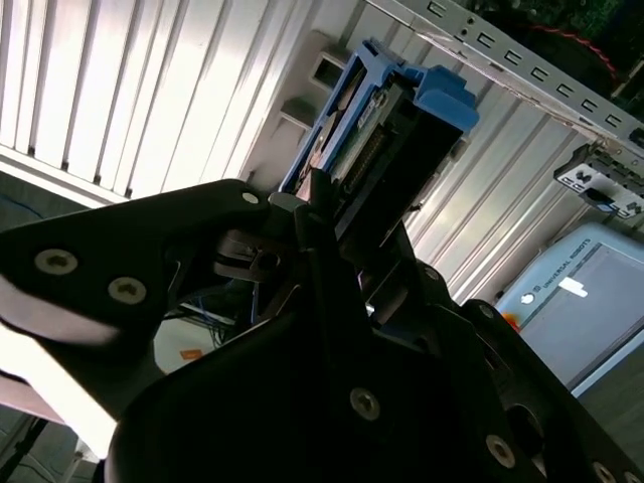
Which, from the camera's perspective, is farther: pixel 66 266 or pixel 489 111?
pixel 489 111

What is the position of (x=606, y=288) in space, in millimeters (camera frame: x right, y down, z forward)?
(377, 65, 520)

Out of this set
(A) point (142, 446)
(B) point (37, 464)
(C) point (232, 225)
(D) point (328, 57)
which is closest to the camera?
(A) point (142, 446)

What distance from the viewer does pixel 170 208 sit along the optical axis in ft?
0.30

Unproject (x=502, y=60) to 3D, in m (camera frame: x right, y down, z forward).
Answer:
(0.118, -0.116, 0.256)

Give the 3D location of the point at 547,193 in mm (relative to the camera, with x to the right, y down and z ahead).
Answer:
(277, -56, 483)

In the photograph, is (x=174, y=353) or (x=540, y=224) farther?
(x=174, y=353)

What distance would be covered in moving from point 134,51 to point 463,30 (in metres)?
0.34

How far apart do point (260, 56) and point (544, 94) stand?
0.28 meters

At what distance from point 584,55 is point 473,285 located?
348mm

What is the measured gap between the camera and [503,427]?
74 millimetres

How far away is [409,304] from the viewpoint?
0.11 m

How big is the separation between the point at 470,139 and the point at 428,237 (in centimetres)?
13.4

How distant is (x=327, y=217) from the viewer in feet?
0.39

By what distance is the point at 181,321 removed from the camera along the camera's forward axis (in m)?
1.46

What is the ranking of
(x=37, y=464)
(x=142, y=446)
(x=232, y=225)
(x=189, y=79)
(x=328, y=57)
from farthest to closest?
1. (x=37, y=464)
2. (x=189, y=79)
3. (x=328, y=57)
4. (x=232, y=225)
5. (x=142, y=446)

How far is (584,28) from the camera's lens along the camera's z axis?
38.1cm

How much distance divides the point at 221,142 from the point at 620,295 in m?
0.55

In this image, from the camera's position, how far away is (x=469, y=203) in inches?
19.39

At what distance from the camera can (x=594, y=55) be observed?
0.26 meters

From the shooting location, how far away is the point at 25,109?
0.45 metres

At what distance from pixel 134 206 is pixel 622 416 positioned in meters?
2.56

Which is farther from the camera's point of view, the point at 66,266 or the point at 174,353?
the point at 174,353
